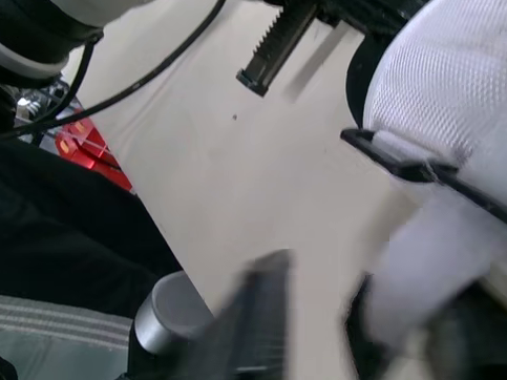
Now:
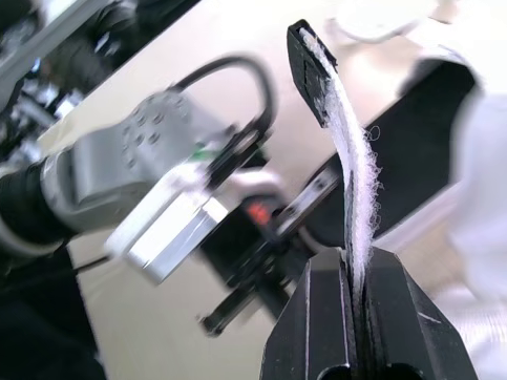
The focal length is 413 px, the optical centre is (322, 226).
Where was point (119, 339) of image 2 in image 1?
[161, 180]
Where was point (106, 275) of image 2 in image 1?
[135, 126]
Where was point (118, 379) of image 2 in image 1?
[167, 219]
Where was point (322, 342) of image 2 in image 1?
on the gripper
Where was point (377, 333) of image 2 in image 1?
on the gripper
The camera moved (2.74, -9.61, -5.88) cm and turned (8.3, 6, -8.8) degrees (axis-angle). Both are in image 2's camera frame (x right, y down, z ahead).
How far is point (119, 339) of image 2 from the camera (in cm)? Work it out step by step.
Same point in image 1: (161, 180)
Lens distortion: small
Without the rotation = (161, 180) rotated by (-8.3, -6, 8.8) degrees = (116, 211)
Disparity in y = 211 − 339 = -128 px
Pixels from centre = 211 − 226 = -15 px
Depth = (focal length × move down − pixels from centre × move ahead) / disparity = (413 × (-9.61) − (-15) × (-5.88)) / (-128) = (-3968.93 − 88.2) / (-128) = -4057.13 / (-128) = 31.7 cm
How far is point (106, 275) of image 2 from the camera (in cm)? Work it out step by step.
Same point in image 1: (135, 126)
Lens distortion: small
Without the rotation = (135, 126) rotated by (-8.3, -6, 8.8) degrees = (101, 153)
Disparity in y = 153 − 275 = -122 px
Pixels from centre = 153 − 226 = -73 px
Depth = (focal length × move down − pixels from centre × move ahead) / disparity = (413 × (-9.61) − (-73) × (-5.88)) / (-122) = (-3968.93 − 429.24) / (-122) = -4398.17 / (-122) = 36.1 cm
